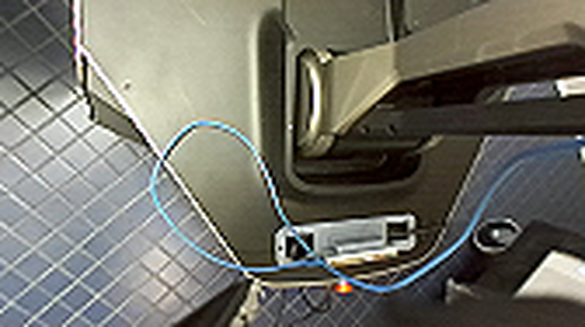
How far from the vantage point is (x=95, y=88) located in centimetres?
34.2

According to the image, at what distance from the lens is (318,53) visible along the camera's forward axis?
335mm

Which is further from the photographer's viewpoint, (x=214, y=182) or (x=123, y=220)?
(x=123, y=220)

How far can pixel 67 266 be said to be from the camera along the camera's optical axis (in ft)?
2.060

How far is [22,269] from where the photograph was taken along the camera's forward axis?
1.979ft

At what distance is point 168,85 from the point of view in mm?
350

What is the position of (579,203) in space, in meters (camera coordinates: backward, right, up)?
(-1.154, 1.087, -0.117)

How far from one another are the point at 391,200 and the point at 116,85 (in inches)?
15.13

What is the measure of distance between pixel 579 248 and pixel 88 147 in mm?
1123

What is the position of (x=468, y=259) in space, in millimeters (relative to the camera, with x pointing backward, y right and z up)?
(-986, 572, -277)

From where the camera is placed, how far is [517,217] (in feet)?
3.417

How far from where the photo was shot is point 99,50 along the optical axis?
0.327 meters

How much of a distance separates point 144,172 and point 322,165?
401 mm

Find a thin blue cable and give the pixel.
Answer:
(186, 140)

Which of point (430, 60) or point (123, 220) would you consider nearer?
point (430, 60)

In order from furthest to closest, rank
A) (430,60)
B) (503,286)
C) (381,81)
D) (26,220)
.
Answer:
1. (503,286)
2. (26,220)
3. (381,81)
4. (430,60)

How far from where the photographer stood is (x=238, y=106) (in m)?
0.377

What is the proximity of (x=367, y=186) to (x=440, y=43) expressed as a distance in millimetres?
245
